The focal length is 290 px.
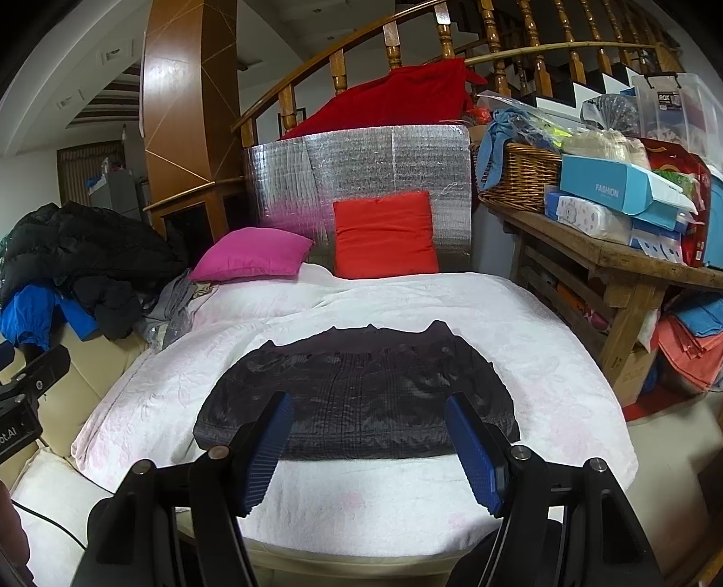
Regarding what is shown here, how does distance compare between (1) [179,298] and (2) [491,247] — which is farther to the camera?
(2) [491,247]

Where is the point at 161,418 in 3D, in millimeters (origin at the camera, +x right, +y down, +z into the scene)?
(-433, 257, 458)

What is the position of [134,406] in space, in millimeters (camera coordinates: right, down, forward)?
(-561, 261, 493)

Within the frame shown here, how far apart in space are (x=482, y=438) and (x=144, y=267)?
38.30 inches

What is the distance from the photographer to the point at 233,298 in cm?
87.9

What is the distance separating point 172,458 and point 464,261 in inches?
49.83

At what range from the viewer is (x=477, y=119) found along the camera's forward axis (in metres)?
0.767

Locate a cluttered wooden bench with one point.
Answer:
(617, 261)

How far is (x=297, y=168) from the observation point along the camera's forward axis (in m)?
1.141

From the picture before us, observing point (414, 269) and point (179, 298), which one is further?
point (414, 269)

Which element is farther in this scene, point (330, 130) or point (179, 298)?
point (330, 130)

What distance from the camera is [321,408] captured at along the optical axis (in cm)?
38.8

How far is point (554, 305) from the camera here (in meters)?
0.905

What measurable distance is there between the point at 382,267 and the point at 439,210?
0.391 m

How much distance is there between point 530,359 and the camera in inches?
20.43

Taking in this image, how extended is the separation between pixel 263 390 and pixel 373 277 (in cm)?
66.0

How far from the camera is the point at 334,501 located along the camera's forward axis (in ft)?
1.052

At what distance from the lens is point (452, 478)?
323 millimetres
